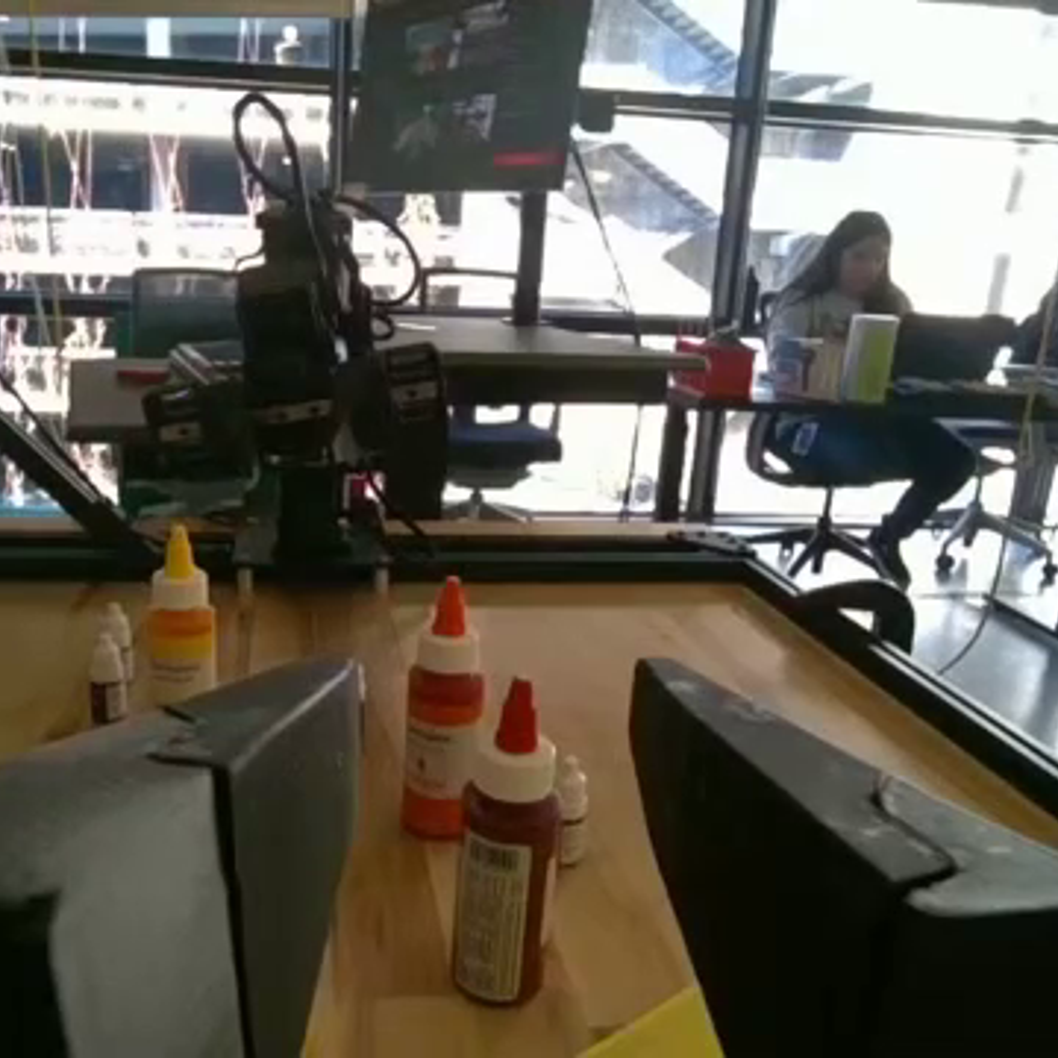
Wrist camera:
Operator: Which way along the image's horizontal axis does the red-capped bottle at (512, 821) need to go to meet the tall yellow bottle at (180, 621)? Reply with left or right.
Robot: left
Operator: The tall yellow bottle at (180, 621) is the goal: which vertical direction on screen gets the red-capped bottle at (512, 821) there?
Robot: up
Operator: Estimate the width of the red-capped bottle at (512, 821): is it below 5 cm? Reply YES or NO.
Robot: YES
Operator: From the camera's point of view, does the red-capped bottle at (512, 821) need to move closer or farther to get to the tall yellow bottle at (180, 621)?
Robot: farther
